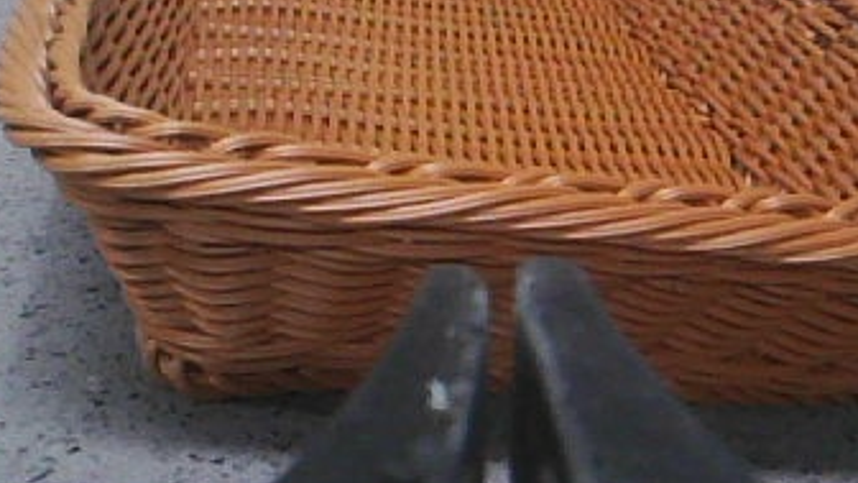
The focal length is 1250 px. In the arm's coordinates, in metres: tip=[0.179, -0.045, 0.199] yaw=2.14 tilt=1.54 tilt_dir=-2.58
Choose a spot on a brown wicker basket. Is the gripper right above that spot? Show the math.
Brown wicker basket: at (522, 236)
Where the gripper would land: below the image
Error right in the image ≈ 0.016 m
Error up in the image ≈ 0.100 m
Image right, in the arm's axes = (cos(yaw), sin(yaw)) = (cos(2.14), sin(2.14)) = (-0.539, 0.842)
Image up, in the arm's axes = (-sin(yaw), cos(yaw)) = (-0.842, -0.539)
Move = error right × image right + error up × image up = 0.016 × (-0.539, 0.842) + 0.100 × (-0.842, -0.539) = (-0.093, -0.040) m
New position = tip + move = (0.179, -0.045) + (-0.093, -0.040) = (0.086, -0.085) m
Distance to move = √((-0.093)² + (-0.040)²) = 0.101 m
Lined up (within 0.02 m)? 0.101 ≥ 0.02, so no
